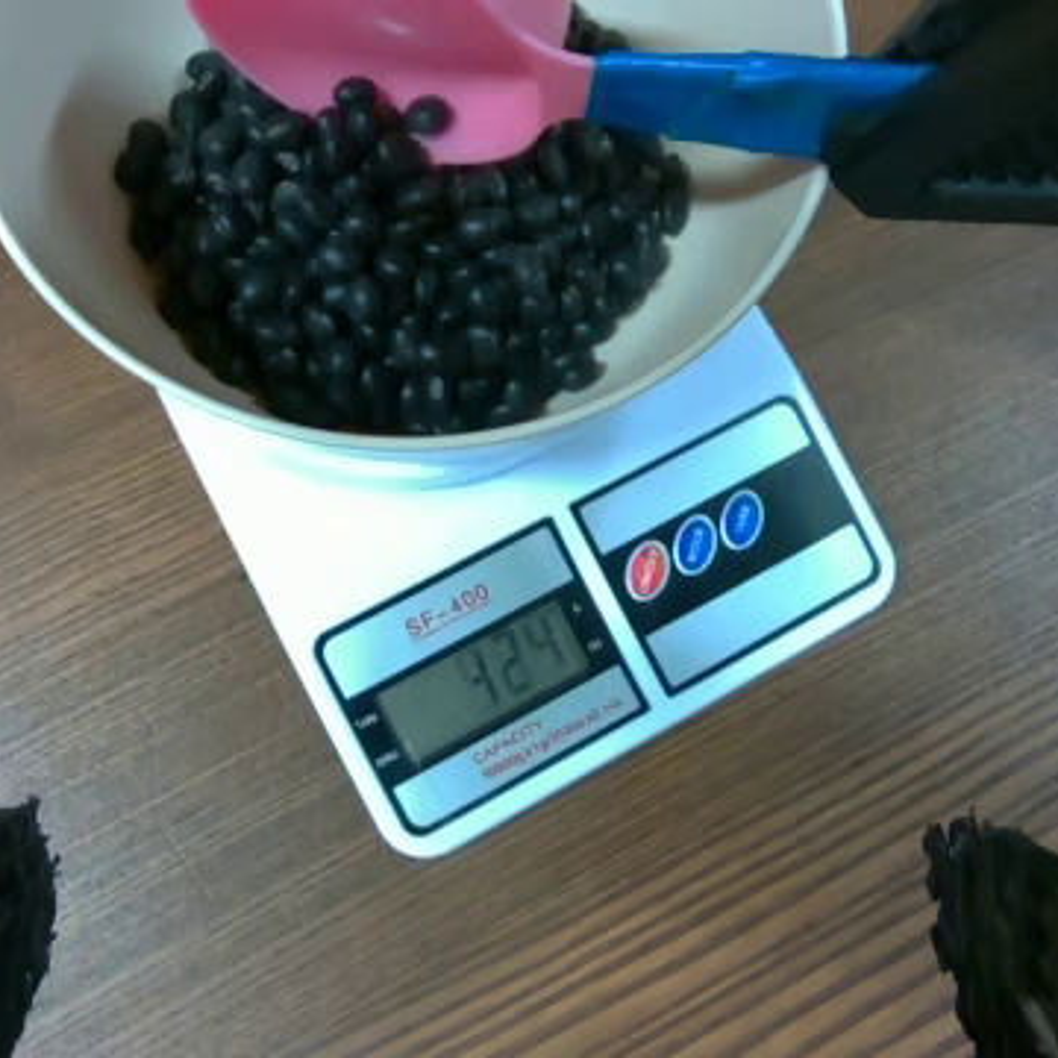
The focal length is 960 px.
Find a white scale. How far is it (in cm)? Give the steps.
Pixel: (524, 612)
Edge pixels: (284, 639), (796, 377)
Size in the image = √((796 - 284)² + (639 - 377)²) = 575 px
True size ≈ 15.1 cm
Depth = focal length · true size / size in the image = 960 · 15.1 / 575 = 25.2 cm
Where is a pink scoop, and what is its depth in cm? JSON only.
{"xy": [459, 48], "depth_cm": 17.4}
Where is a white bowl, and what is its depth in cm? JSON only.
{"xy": [60, 63], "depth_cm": 20.2}
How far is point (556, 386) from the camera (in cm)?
22.5
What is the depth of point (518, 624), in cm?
24.3
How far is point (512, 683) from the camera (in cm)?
24.2
